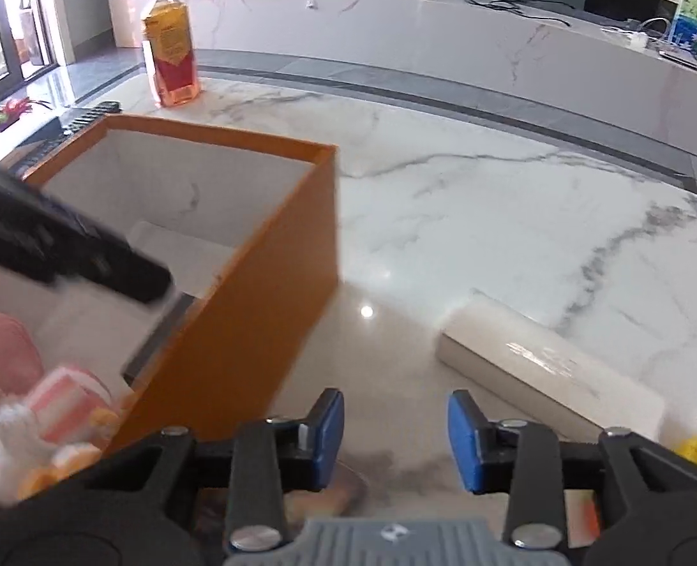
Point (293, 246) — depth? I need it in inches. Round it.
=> 11 inches
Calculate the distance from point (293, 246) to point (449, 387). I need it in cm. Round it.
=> 13 centimeters
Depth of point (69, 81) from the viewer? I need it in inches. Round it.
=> 78 inches
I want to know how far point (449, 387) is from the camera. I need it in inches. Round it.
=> 12 inches
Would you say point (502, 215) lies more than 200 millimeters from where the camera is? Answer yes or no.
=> Yes
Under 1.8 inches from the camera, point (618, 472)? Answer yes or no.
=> No
